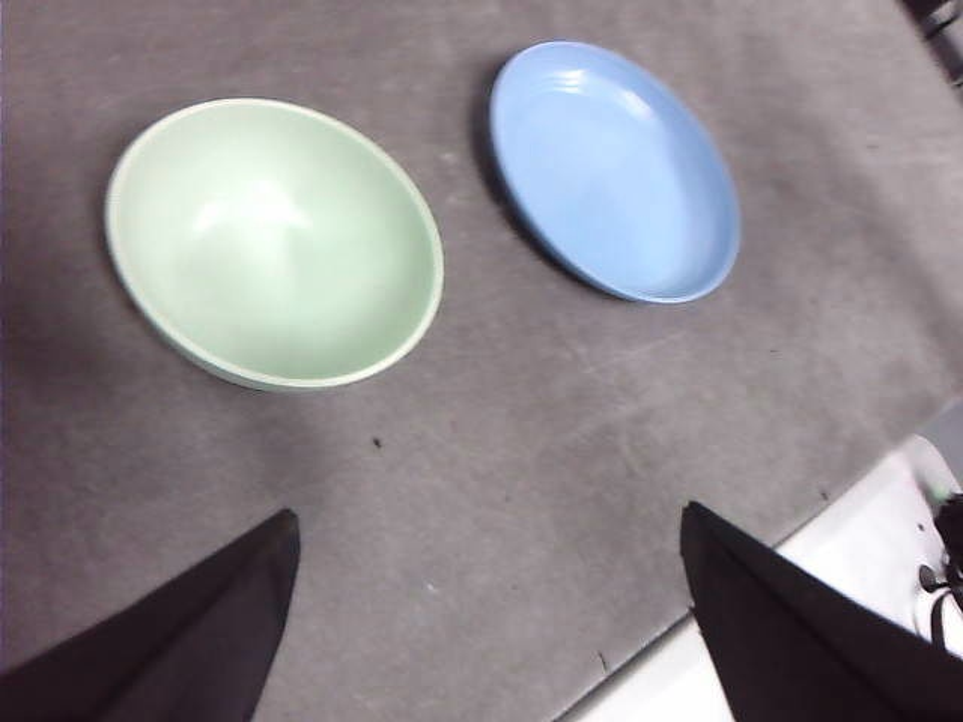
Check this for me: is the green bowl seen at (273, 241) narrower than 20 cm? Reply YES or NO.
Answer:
YES
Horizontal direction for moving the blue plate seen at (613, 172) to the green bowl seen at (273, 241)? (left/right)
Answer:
Left
